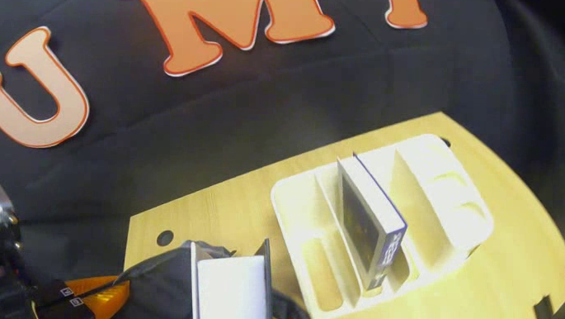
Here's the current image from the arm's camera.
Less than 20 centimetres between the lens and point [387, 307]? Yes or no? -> No
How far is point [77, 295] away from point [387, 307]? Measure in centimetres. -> 51.4 centimetres
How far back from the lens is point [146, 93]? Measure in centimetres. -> 49.1 centimetres
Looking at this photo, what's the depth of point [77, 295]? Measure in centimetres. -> 20.1 centimetres
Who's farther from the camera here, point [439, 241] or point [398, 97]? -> Point [398, 97]
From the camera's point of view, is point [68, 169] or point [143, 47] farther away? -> Point [68, 169]
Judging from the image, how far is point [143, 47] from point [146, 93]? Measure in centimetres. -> 11.8 centimetres
